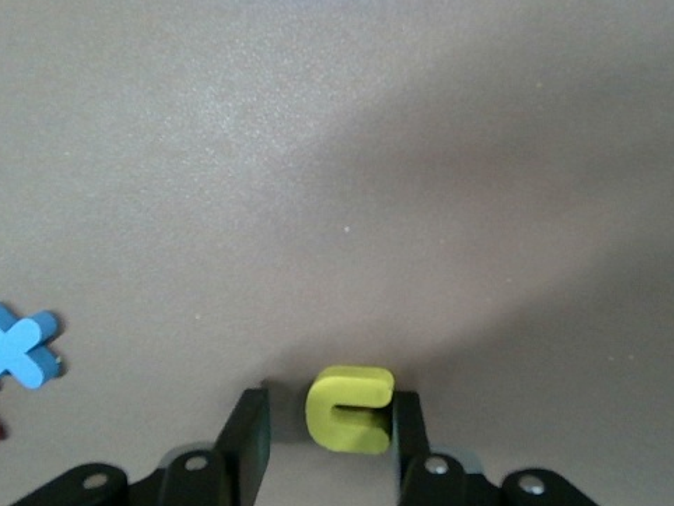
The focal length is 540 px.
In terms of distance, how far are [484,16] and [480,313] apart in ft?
0.256

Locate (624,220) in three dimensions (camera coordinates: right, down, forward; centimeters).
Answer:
(7.4, -0.8, 13.5)

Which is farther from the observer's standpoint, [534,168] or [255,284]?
[255,284]

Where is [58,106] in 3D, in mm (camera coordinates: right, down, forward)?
(-79, -42, 156)

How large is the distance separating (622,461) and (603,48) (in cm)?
11.3

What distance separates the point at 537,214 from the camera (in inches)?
5.47

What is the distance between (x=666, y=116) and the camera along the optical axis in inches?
5.05

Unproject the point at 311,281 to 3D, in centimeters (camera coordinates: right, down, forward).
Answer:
(-0.7, 0.8, 15.4)

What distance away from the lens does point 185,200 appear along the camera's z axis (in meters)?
0.155

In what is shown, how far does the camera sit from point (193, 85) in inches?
5.82

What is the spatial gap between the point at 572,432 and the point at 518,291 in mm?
44

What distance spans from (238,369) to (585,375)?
0.324ft

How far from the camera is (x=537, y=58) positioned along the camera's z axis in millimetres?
131

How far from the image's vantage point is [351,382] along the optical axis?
0.493ft

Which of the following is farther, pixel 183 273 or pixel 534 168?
pixel 183 273

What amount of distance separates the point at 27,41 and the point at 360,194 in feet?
0.340

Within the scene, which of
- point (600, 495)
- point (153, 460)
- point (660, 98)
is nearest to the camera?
point (660, 98)

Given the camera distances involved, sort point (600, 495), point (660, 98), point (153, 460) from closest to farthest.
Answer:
point (660, 98)
point (600, 495)
point (153, 460)

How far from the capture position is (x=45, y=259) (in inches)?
6.58

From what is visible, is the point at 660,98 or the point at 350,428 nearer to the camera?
the point at 660,98

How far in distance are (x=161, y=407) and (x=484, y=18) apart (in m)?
0.145

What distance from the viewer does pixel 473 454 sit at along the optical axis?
0.513 ft

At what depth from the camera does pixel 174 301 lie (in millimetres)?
163
